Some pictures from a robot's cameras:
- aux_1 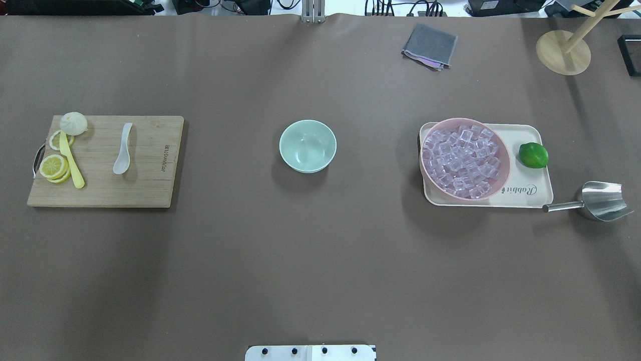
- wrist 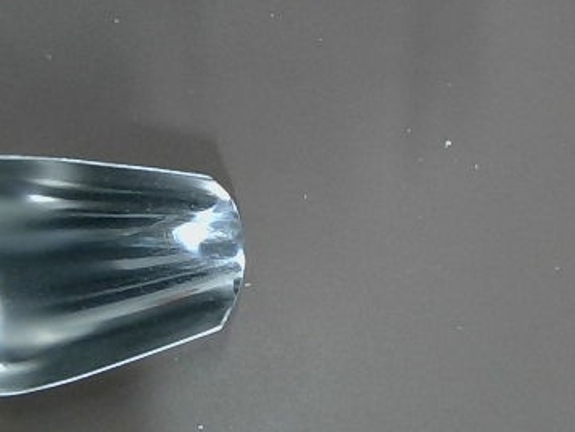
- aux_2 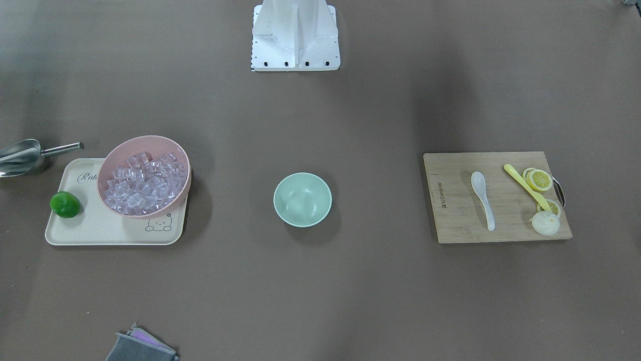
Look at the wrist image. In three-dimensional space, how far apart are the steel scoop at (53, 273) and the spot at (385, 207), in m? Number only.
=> 0.151
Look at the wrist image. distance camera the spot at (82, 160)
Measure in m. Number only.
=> 0.306
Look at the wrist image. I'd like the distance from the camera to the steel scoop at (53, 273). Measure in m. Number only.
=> 0.323
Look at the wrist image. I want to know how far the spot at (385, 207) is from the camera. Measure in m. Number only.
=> 0.346
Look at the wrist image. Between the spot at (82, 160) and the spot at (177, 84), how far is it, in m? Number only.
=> 0.058
